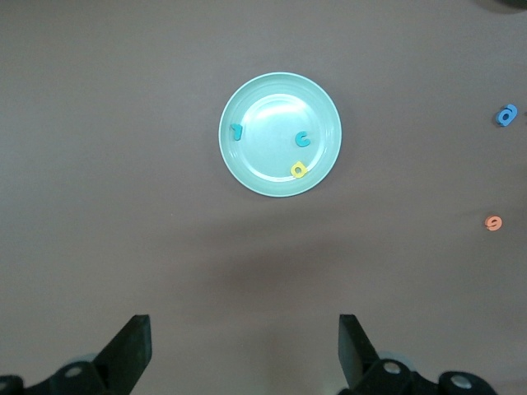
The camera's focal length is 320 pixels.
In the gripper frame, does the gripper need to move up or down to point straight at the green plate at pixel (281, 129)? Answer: up
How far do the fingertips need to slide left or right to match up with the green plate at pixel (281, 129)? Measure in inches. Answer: right: 1.4
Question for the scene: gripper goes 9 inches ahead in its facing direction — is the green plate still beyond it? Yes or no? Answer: yes
